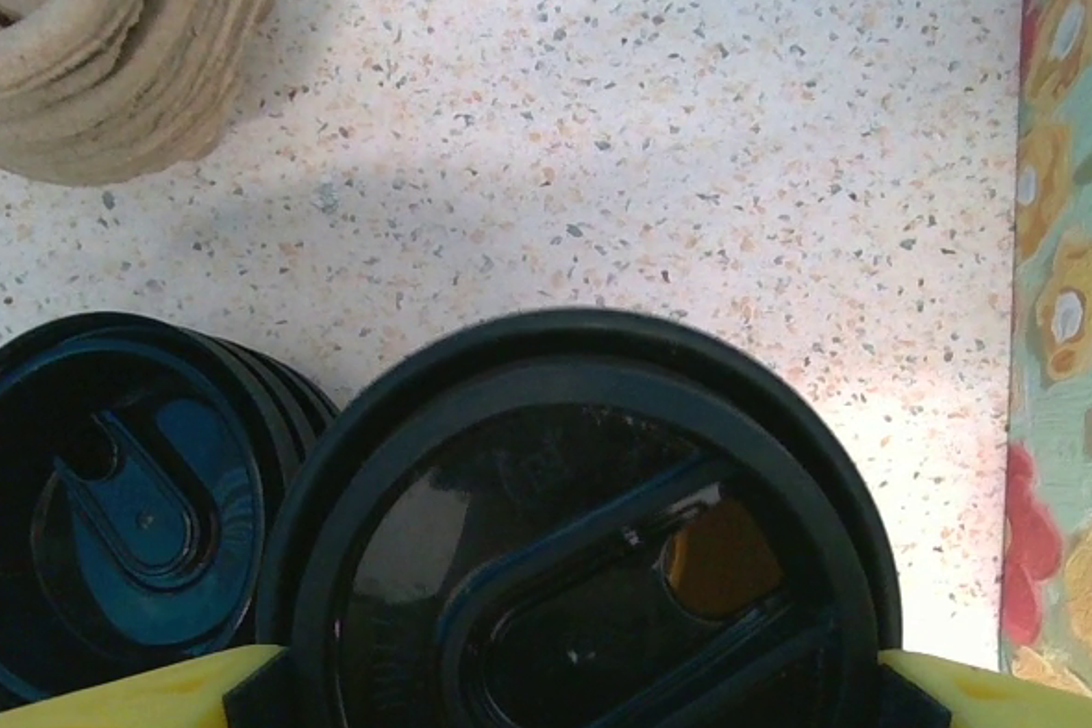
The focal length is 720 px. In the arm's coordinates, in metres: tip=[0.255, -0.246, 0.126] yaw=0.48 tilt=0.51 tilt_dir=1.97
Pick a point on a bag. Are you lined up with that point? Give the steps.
Bag: at (1087, 349)
Where the gripper would land: (577, 686)
Error right in the picture ≈ 0.129 m
Error up in the picture ≈ 0.056 m
Picture right, in the arm's axes = (cos(yaw), sin(yaw)) = (cos(0.48), sin(0.48)) = (0.887, 0.462)
Picture up, in the arm's axes = (-sin(yaw), cos(yaw)) = (-0.462, 0.887)
Move = error right × picture right + error up × picture up = 0.129 × (0.887, 0.462) + 0.056 × (-0.462, 0.887) = (0.089, 0.109) m
New position = tip + move = (0.255, -0.246) + (0.089, 0.109) = (0.344, -0.137) m
Length of the move = √(0.089² + 0.109²) = 0.141 m
Lined up (within 0.02 m)? 0.141 ≥ 0.02, so no
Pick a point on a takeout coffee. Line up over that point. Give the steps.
Takeout coffee: at (578, 608)
Where the gripper would land: (577, 686)
Error right in the picture ≈ 0.000 m
Error up in the picture ≈ 0.011 m
Picture right, in the arm's axes = (cos(yaw), sin(yaw)) = (cos(0.48), sin(0.48)) = (0.887, 0.462)
Picture up, in the arm's axes = (-sin(yaw), cos(yaw)) = (-0.462, 0.887)
Move = error right × picture right + error up × picture up = 0.000 × (0.887, 0.462) + 0.011 × (-0.462, 0.887) = (-0.005, 0.010) m
New position = tip + move = (0.255, -0.246) + (-0.005, 0.010) = (0.250, -0.236) m
Length of the move = √((-0.005)² + 0.010²) = 0.011 m
Lined up before moving (within 0.02 m)? 0.011 < 0.02, so yes
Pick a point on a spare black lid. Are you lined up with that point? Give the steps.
Spare black lid: at (136, 506)
Where the gripper would land: (577, 686)
Error right in the picture ≈ -0.100 m
Error up in the picture ≈ 0.016 m
Picture right, in the arm's axes = (cos(yaw), sin(yaw)) = (cos(0.48), sin(0.48)) = (0.887, 0.462)
Picture up, in the arm's axes = (-sin(yaw), cos(yaw)) = (-0.462, 0.887)
Move = error right × picture right + error up × picture up = -0.100 × (0.887, 0.462) + 0.016 × (-0.462, 0.887) = (-0.096, -0.032) m
New position = tip + move = (0.255, -0.246) + (-0.096, -0.032) = (0.159, -0.278) m
Length of the move = √((-0.096)² + (-0.032)²) = 0.101 m
Lined up (within 0.02 m)? 0.101 ≥ 0.02, so no
